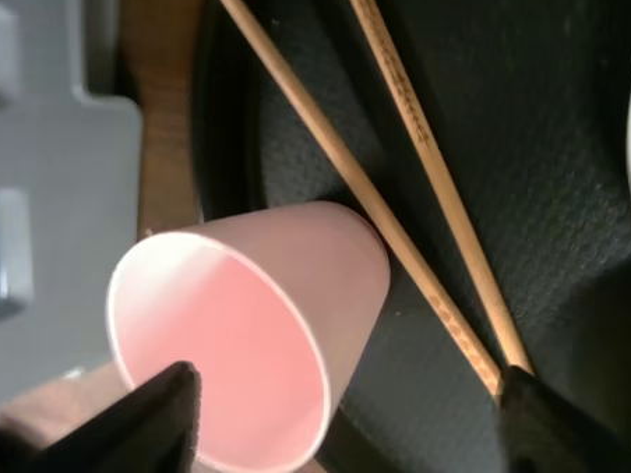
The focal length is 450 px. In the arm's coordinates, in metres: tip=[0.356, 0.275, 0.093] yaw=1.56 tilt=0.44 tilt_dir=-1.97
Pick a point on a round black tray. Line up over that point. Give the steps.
Round black tray: pixel (518, 41)
Spot straight below the gripper: (441, 251)
Error right in the image ≈ 0.021 m
Error up in the image ≈ 0.077 m
Image right, in the arm's axes = (cos(yaw), sin(yaw)) = (cos(1.56), sin(1.56)) = (0.011, 1.000)
Image up, in the arm's axes = (-sin(yaw), cos(yaw)) = (-1.000, 0.011)
Move = error right × image right + error up × image up = 0.021 × (0.011, 1.000) + 0.077 × (-1.000, 0.011) = (-0.077, 0.022) m
New position = tip + move = (0.356, 0.275) + (-0.077, 0.022) = (0.279, 0.297) m
Length of the move = √((-0.077)² + 0.022²) = 0.080 m
Lined up before moving (within 0.02 m)? 0.080 ≥ 0.02, so no
